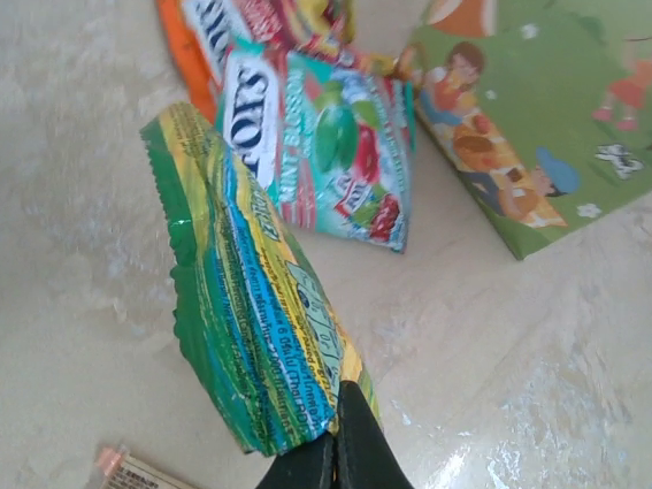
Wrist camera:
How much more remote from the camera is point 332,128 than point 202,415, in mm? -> 48 millimeters.
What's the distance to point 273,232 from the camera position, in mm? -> Depth: 97 millimeters.
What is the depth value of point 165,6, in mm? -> I'd say 335 millimeters.
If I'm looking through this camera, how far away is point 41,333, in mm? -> Somewhere near 242 millimeters.
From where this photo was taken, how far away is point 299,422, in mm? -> Its depth is about 68 millimeters.
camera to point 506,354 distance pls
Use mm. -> 333 millimeters.
